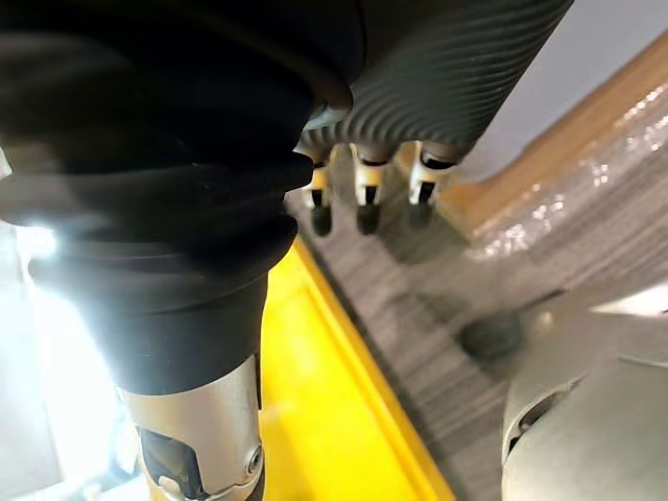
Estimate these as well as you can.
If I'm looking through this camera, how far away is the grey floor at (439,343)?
57.2 cm
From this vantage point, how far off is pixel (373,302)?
63.4 cm
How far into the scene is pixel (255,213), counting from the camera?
6.1 cm
